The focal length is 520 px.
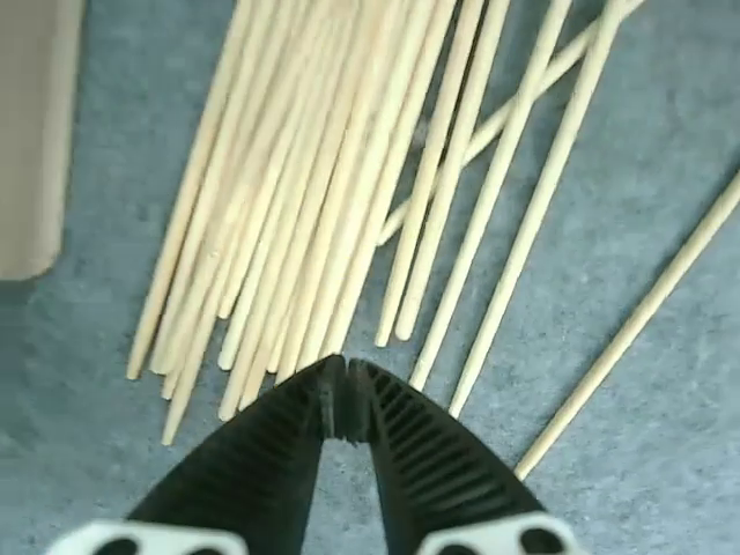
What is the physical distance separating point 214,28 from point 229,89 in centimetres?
1.9

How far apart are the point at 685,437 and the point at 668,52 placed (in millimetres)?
146

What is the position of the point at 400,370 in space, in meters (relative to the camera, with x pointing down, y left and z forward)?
(0.036, -0.006, 0.202)

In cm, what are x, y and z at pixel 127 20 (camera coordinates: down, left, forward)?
(-8.3, 8.3, 16.8)

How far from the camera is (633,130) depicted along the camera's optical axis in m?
0.174

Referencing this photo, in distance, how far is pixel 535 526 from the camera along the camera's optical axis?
75mm

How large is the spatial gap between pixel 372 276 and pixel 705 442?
151 mm

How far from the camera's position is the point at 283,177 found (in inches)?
7.00

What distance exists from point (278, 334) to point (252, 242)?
0.117 ft

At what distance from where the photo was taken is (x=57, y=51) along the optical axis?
170mm

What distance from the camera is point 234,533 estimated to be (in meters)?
0.077

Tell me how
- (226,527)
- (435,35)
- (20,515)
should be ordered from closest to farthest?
(226,527) → (435,35) → (20,515)

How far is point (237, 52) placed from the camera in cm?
16.8

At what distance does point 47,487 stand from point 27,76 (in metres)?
0.165

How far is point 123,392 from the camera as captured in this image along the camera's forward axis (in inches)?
8.04

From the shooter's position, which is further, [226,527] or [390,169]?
[390,169]

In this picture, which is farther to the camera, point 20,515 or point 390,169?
point 20,515

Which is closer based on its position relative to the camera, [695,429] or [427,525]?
[427,525]

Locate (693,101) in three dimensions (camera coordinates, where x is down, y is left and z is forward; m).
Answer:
(-0.058, -0.100, 0.171)

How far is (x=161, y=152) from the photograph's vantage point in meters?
0.179

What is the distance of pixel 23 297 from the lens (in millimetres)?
194

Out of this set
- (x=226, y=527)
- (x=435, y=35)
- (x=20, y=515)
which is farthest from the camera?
(x=20, y=515)

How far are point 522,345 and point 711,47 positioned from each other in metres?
0.116
